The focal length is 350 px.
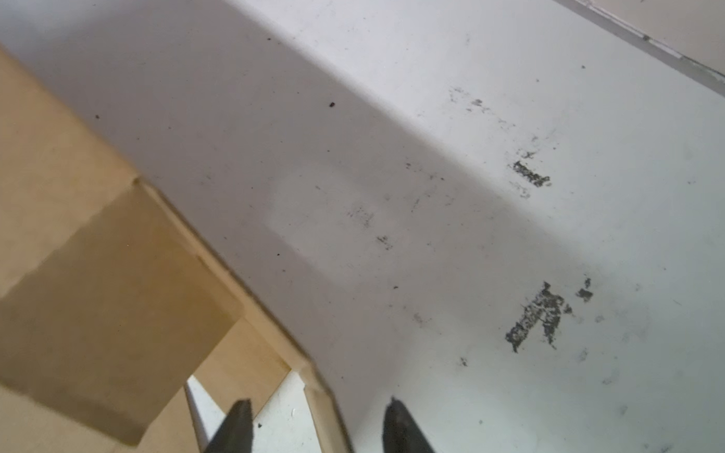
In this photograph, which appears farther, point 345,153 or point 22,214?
point 345,153

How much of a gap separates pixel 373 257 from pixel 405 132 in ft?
0.30

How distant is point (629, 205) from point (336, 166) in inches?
8.02

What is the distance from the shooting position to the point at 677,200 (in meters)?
0.27

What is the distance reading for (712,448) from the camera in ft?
0.77

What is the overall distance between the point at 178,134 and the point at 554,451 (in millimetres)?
312

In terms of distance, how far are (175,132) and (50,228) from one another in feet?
0.67

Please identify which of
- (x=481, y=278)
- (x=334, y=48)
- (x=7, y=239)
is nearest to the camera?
(x=7, y=239)

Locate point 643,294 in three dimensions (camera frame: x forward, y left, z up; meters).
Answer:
(0.253, -0.178, -0.041)

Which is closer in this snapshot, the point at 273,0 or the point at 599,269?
the point at 599,269

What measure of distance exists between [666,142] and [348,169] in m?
0.23

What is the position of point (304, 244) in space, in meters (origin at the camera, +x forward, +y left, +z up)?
(0.238, 0.040, -0.012)

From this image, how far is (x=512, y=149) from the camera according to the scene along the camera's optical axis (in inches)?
10.67

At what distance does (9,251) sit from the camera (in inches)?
2.67

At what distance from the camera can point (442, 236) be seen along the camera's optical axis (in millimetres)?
249

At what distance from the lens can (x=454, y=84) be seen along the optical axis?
28.1cm

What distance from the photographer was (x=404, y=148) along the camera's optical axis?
26.3cm

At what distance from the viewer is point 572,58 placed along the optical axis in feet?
0.97

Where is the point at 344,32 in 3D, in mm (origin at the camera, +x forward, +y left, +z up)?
(284, 16, 149)

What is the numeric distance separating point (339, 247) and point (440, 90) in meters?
0.14

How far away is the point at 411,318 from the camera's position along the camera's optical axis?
23.3 cm

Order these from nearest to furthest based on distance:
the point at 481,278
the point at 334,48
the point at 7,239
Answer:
the point at 7,239, the point at 481,278, the point at 334,48

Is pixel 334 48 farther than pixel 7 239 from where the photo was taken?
Yes
